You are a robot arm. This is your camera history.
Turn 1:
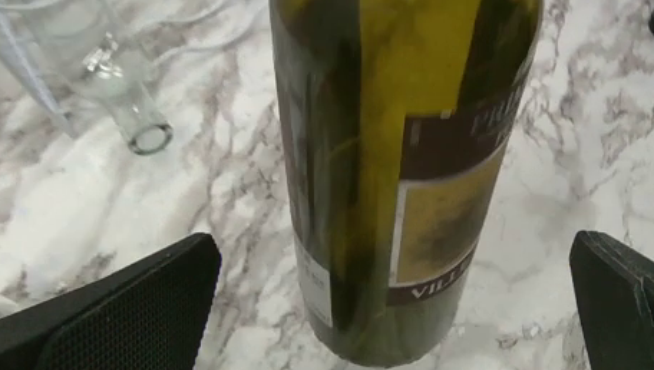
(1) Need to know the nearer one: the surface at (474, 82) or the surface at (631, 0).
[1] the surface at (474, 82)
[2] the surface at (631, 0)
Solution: 1
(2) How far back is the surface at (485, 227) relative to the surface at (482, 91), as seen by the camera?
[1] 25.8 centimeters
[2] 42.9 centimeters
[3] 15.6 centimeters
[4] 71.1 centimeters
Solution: 1
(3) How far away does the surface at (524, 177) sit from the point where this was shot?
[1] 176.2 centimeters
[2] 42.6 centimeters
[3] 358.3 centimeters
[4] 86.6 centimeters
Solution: 2
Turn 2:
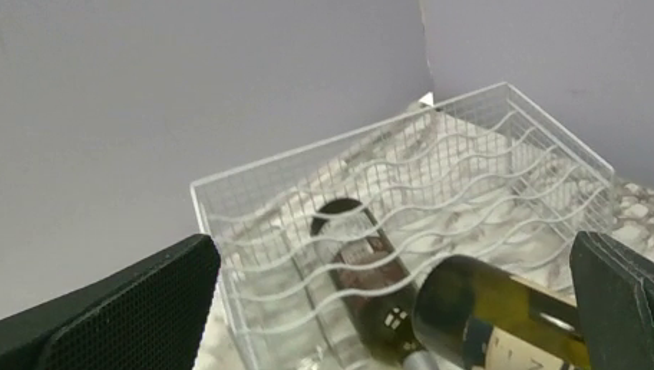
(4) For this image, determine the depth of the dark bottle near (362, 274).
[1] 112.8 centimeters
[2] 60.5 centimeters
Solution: 2
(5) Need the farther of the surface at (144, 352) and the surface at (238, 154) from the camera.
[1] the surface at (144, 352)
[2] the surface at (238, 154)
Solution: 2
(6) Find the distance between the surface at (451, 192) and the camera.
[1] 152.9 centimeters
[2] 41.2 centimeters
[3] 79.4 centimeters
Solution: 3
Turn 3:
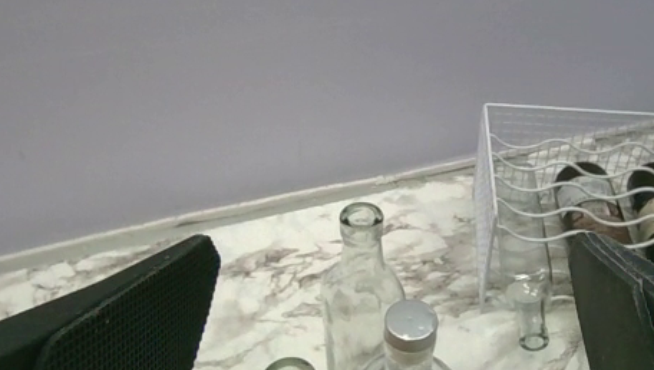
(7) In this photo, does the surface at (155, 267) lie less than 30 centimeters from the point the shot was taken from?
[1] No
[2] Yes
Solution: 2
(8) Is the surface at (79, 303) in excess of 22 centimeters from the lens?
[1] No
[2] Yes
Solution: 1
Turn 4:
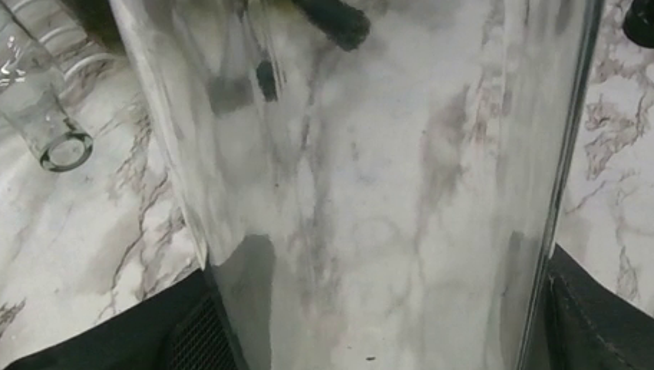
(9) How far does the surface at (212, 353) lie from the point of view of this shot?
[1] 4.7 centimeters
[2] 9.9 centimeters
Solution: 2
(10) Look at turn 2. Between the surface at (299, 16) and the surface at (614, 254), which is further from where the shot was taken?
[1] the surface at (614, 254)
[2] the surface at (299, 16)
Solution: 2
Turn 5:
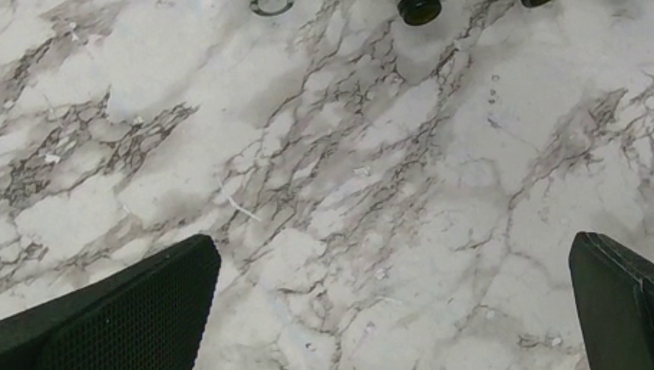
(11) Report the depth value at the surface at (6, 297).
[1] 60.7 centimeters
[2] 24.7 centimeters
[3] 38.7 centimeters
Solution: 3
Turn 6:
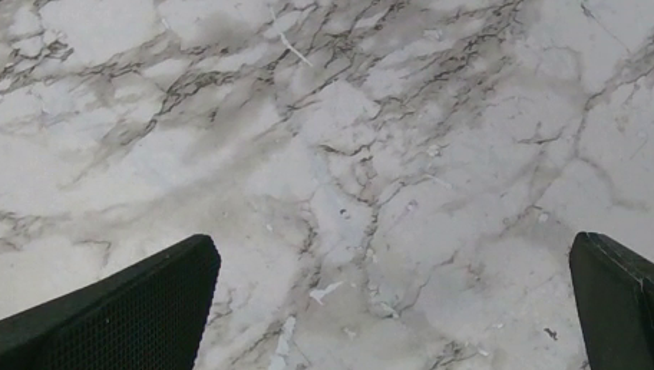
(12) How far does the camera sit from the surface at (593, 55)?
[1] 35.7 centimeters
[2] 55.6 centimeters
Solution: 1
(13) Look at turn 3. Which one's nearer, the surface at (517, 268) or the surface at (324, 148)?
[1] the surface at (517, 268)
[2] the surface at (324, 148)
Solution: 1
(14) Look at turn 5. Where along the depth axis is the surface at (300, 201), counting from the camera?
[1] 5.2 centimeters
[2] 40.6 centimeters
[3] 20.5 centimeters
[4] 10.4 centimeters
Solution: 2
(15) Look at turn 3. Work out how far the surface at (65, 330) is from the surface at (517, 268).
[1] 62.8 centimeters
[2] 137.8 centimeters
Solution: 1
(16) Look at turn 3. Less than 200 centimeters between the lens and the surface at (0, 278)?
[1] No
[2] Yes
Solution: 2
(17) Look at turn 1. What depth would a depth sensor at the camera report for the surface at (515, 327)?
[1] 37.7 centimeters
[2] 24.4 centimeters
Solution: 1
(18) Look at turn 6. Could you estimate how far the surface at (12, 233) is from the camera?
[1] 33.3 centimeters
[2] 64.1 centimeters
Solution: 1
